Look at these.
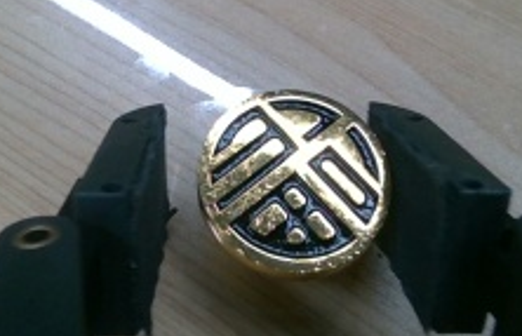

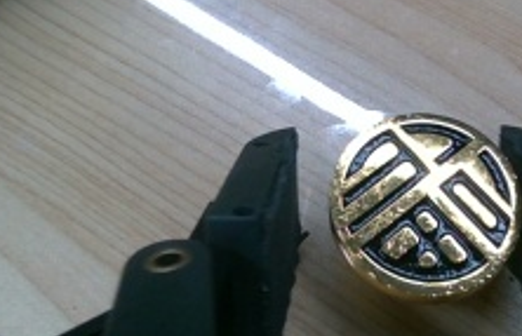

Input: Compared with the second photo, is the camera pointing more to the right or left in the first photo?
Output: Right.
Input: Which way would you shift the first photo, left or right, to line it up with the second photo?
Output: Right.
